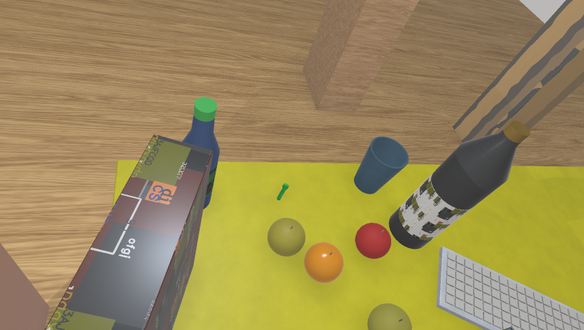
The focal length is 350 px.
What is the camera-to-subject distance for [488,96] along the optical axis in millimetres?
2205

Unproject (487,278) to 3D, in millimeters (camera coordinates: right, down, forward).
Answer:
(388, 226, 695)

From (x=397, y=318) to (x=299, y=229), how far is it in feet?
0.67

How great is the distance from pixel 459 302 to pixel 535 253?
11.75 inches

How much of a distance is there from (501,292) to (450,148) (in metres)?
1.79

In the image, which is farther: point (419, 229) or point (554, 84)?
point (554, 84)

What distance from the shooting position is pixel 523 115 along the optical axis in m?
2.08

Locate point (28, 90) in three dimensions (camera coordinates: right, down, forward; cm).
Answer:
(-124.9, -35.4, 166.4)

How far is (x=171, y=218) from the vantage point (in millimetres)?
292

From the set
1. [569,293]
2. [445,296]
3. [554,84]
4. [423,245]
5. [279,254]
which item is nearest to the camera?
[279,254]

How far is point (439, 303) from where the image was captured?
63.7 centimetres

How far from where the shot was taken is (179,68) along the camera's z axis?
2058mm

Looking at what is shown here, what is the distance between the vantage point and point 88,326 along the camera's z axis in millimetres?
229

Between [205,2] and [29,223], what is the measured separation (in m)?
1.94

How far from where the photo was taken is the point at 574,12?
174.6cm

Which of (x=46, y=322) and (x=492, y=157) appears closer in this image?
(x=492, y=157)

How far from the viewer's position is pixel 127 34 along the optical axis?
211.3 centimetres
